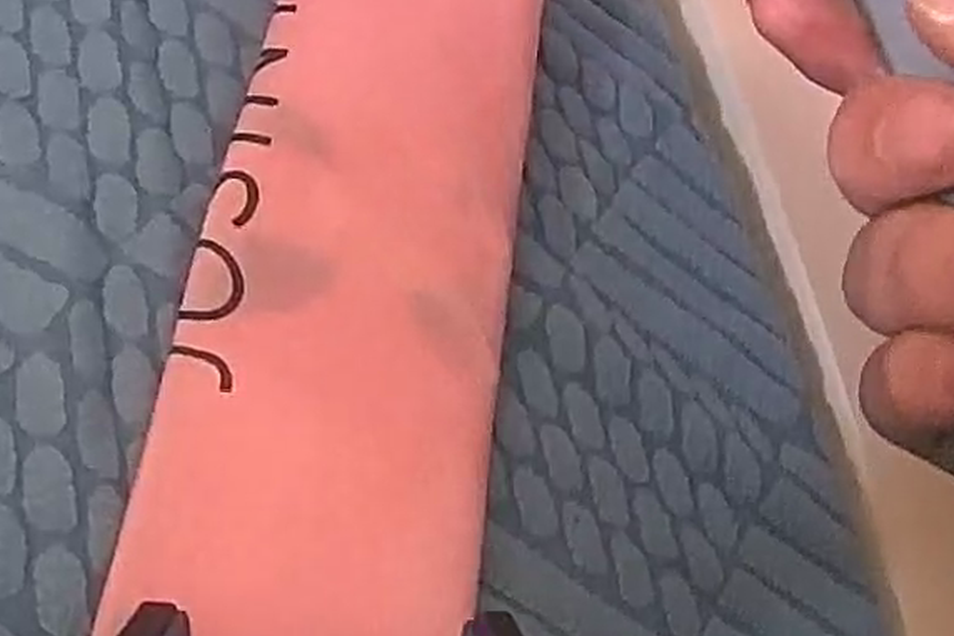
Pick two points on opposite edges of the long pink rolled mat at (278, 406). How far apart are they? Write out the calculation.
Real size ≈ 4.8 cm
Edge pixels: (158, 388), (488, 438)
Size in the image = √((488 - 158)² + (438 - 388)²) = 334 px
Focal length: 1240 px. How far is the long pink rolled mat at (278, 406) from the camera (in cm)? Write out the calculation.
Depth = focal length × real size / size in the image = 1240 × 4.8 / 334 = 17.8 cm
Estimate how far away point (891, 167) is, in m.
0.183
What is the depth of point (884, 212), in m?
0.188
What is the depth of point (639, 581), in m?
0.221
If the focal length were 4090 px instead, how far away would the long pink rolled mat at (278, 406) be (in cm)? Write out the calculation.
Depth = focal length × real size / size in the image = 4090 × 4.8 / 334 = 58.8 cm
